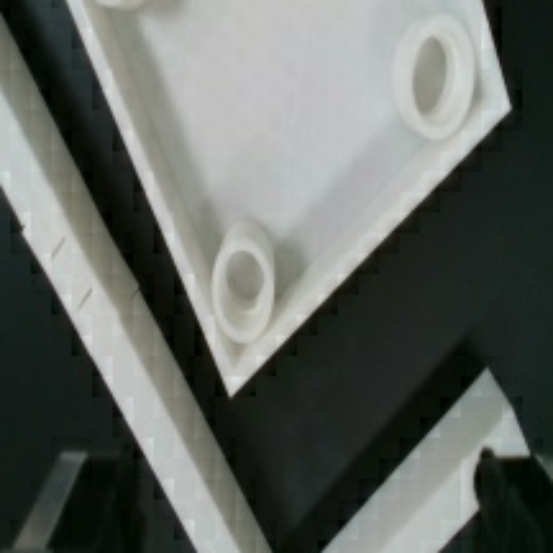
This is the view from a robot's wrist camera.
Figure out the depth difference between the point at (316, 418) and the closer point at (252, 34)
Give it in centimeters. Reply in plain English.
About 3.9 cm.
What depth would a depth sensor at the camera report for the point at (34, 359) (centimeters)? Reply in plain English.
Approximately 25.3 cm.
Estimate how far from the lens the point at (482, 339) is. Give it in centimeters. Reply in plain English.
The depth is 24.4 cm.
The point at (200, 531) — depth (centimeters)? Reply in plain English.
Roughly 23.8 cm from the viewpoint.
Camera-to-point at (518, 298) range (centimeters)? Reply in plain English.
I'd estimate 23.9 cm.
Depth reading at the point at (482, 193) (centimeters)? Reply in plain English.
22.9 cm or so.
